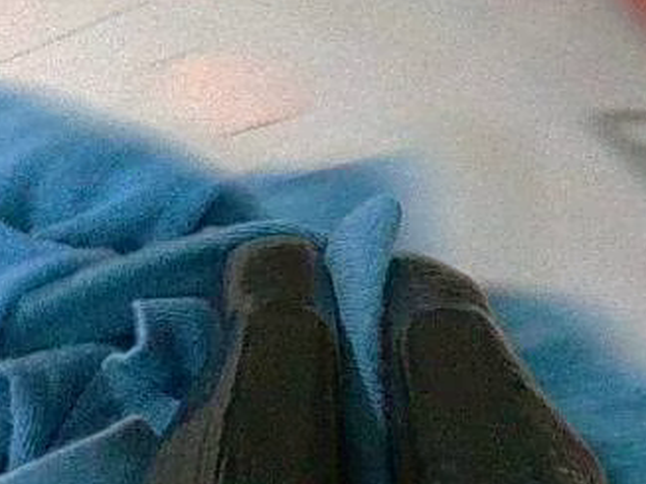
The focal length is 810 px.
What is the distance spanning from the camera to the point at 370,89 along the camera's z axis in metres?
0.339

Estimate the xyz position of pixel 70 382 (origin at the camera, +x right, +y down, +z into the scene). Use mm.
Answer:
(-31, 17, 100)

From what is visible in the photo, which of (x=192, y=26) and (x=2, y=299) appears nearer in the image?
(x=2, y=299)

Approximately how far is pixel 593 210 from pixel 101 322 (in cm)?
23.9

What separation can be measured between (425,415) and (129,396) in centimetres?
4.6

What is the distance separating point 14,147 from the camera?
0.157 m

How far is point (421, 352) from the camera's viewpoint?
0.072 meters

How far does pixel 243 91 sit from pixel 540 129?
0.127m

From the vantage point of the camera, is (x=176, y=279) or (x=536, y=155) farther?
(x=536, y=155)

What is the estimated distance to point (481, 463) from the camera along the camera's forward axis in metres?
0.062

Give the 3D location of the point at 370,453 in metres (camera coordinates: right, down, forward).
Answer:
(0.004, 0.018, 0.069)

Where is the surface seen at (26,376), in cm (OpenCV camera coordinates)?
(-3.6, 1.6, 9.7)

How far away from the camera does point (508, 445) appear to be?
6.3 centimetres

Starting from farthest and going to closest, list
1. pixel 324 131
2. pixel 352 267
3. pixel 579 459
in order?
pixel 324 131
pixel 352 267
pixel 579 459

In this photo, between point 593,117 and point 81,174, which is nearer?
point 81,174

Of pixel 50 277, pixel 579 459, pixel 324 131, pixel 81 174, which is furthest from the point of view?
pixel 324 131

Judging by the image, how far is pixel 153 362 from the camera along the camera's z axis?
0.102 m

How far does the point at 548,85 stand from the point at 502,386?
1.103ft

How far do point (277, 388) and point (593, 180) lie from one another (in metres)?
0.284

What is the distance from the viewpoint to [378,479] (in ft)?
0.221

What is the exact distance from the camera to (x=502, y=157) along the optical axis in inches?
12.70

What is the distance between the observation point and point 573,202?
31.0cm

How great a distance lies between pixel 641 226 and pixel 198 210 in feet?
0.708
